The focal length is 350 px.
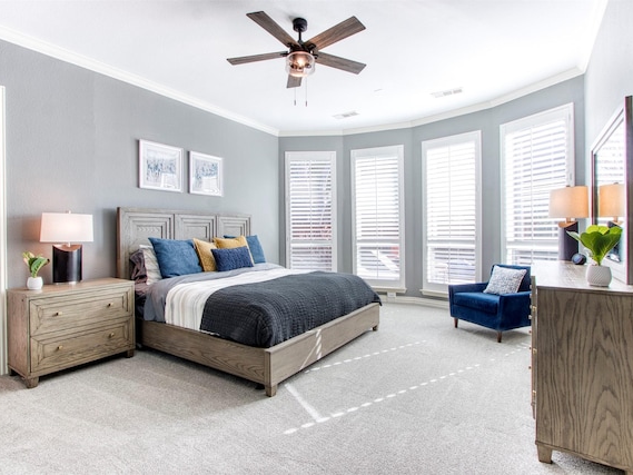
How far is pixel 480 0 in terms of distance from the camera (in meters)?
2.59

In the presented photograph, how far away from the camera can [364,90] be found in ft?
14.1

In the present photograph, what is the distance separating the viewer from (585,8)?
2.67 meters

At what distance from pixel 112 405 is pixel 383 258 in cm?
425

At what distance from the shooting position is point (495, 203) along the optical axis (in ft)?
15.4

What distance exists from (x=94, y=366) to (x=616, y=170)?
167 inches

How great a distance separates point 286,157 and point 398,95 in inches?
92.5

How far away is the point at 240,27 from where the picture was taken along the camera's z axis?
296 centimetres

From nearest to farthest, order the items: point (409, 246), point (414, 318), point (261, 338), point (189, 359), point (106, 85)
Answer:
point (261, 338)
point (189, 359)
point (106, 85)
point (414, 318)
point (409, 246)

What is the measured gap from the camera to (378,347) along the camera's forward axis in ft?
11.6

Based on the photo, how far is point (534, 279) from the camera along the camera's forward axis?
79.1 inches

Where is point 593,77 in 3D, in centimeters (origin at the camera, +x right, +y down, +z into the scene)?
(254, -147, 314)

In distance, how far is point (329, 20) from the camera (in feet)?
9.33

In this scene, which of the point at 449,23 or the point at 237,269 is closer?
the point at 449,23

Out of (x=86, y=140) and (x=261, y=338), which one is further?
(x=86, y=140)

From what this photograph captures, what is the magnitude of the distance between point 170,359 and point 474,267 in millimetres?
4030

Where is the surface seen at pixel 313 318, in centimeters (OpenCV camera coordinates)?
(-3, 70, 303)

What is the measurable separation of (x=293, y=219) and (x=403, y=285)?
7.13 ft

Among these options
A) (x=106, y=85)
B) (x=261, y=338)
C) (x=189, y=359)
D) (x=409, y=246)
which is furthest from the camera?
(x=409, y=246)

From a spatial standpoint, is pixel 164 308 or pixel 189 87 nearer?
pixel 164 308

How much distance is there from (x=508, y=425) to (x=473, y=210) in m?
3.40

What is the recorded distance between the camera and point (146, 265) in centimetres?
374

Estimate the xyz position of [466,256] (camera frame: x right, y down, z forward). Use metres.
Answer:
(2.18, 0.28, 5.03)
